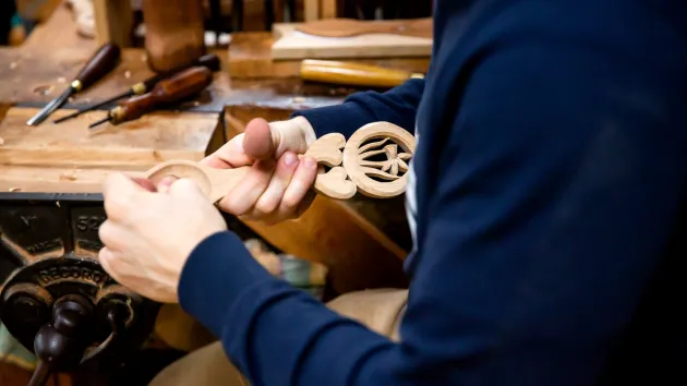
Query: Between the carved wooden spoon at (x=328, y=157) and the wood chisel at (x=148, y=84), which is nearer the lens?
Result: carved wooden spoon
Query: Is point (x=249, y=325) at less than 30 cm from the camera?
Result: no
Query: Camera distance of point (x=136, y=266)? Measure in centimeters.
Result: 78.5
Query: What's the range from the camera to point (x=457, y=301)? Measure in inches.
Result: 26.0
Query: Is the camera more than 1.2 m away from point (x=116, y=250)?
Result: no
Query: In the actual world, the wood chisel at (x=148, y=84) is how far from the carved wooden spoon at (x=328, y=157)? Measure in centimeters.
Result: 43.9
